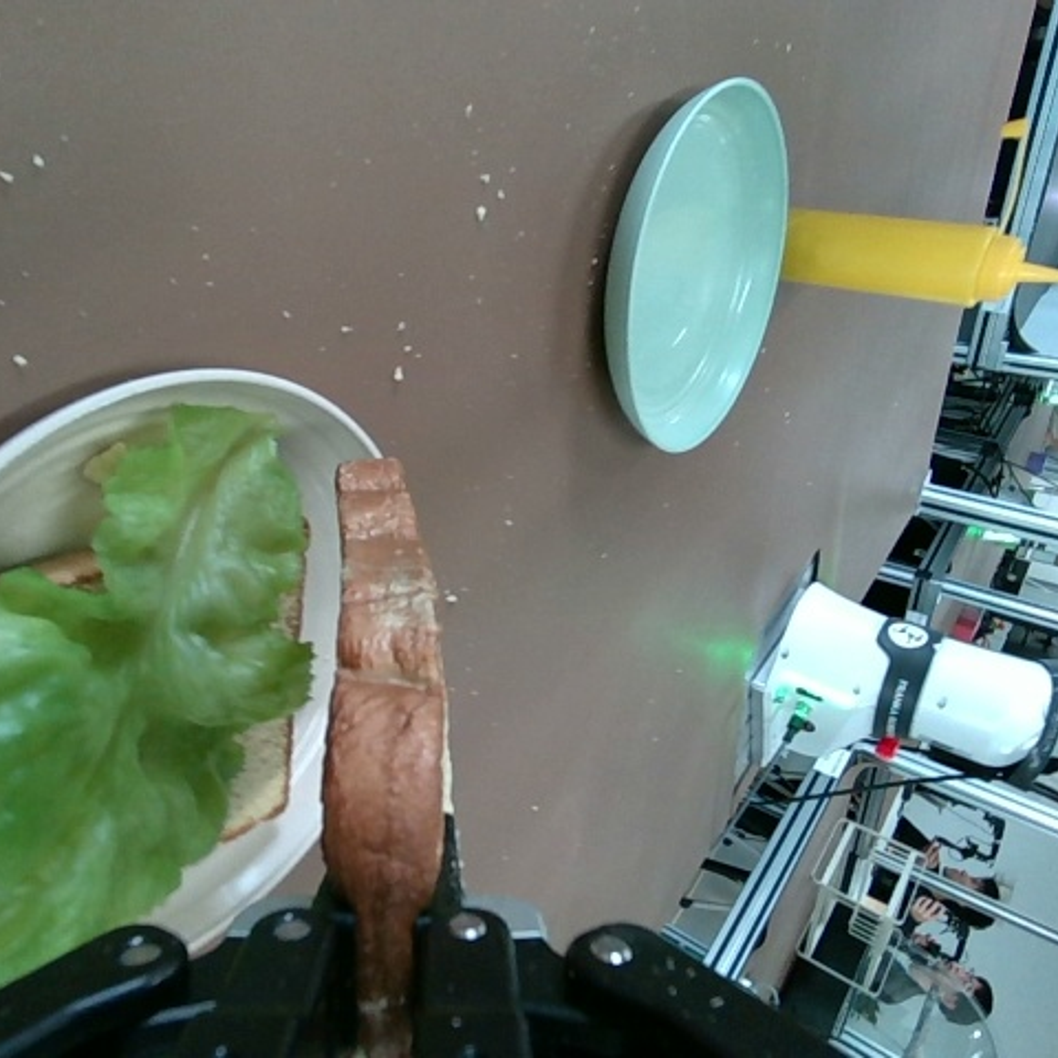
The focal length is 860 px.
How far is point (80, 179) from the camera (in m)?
0.217
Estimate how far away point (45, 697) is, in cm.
20.8
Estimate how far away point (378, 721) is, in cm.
13.6
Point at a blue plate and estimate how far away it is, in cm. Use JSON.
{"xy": [697, 247], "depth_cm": 48.6}
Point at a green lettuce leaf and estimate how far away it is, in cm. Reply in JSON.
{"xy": [120, 693], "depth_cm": 22.6}
